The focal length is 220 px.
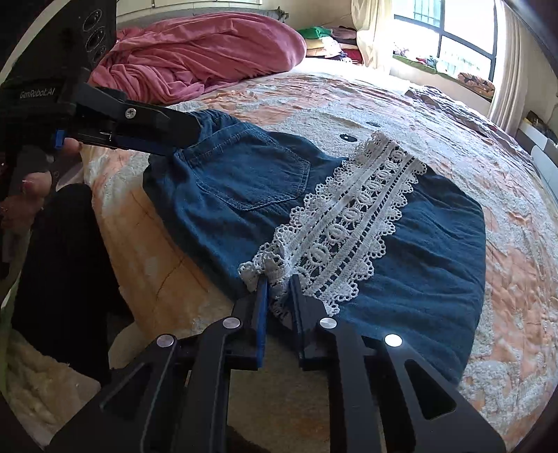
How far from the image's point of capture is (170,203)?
0.480 feet

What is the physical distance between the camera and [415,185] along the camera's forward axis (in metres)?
0.166

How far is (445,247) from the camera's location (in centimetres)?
12.6

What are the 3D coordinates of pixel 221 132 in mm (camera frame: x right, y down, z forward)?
(-57, -100, 200)

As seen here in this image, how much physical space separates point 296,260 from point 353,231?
4.4cm

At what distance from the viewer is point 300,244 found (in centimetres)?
13.8

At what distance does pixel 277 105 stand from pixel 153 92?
0.431 meters

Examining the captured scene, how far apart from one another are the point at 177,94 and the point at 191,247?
2.078 feet

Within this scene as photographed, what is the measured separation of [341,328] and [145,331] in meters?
0.144

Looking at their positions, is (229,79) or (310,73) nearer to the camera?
(229,79)

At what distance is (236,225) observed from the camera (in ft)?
0.500

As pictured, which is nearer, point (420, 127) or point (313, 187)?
point (313, 187)

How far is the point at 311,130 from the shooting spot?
310mm

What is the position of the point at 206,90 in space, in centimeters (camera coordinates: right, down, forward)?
(-25.3, -49.6, 61.6)

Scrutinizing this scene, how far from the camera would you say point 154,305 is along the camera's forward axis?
13.6 cm

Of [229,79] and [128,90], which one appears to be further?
[229,79]

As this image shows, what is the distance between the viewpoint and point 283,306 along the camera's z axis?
0.114 metres

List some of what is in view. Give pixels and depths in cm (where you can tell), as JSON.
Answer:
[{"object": "pink blanket", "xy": [209, 52], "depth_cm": 54.5}, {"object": "white lace hem", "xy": [355, 223]}]
